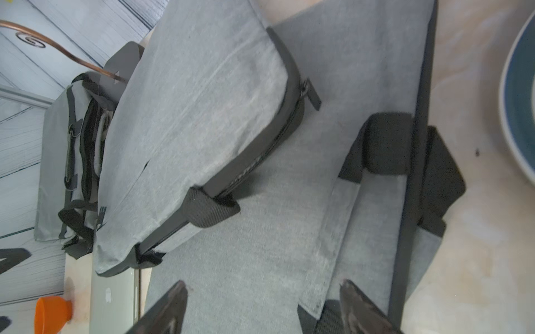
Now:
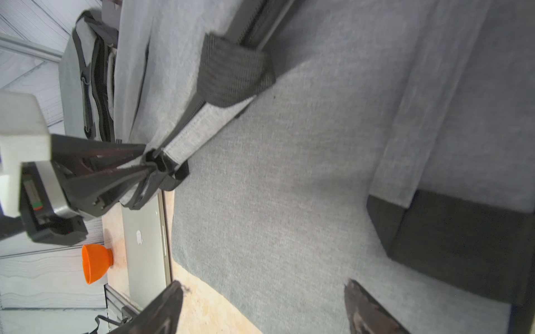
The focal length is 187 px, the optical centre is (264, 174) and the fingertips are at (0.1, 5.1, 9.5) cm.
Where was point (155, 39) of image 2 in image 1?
[154, 162]
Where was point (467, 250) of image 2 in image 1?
out of view
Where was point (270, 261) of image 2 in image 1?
out of view
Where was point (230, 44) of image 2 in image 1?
[209, 198]
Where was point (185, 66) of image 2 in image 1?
[173, 194]
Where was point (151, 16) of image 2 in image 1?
[154, 147]
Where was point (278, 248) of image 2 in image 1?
[238, 332]
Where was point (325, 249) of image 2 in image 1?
out of view
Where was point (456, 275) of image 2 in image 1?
out of view
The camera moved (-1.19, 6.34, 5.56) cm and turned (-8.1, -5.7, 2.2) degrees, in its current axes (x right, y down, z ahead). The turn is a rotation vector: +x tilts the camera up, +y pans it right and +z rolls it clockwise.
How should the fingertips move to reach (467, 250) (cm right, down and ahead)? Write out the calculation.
In image 1: out of view, so can't triangulate
Depth by eye ≈ 8.0 cm
Right of the camera ≈ 8.8 cm
Down from the camera ≈ 3.0 cm
Offset = (right, down, depth) - fingertips = (8.8, 3.0, 8.0) - (0.1, 5.1, 9.5) = (8.7, -2.1, -1.5) cm
Between the fingers? no
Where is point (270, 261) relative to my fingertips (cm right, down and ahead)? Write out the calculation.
In image 1: out of view, so can't triangulate
Depth by eye ≈ 15.4 cm
Right of the camera ≈ 0.5 cm
Down from the camera ≈ 6.7 cm
Offset = (right, down, depth) - fingertips = (0.5, 6.7, 15.4) - (0.1, 5.1, 9.5) = (0.4, 1.6, 5.9) cm
Between the fingers? no
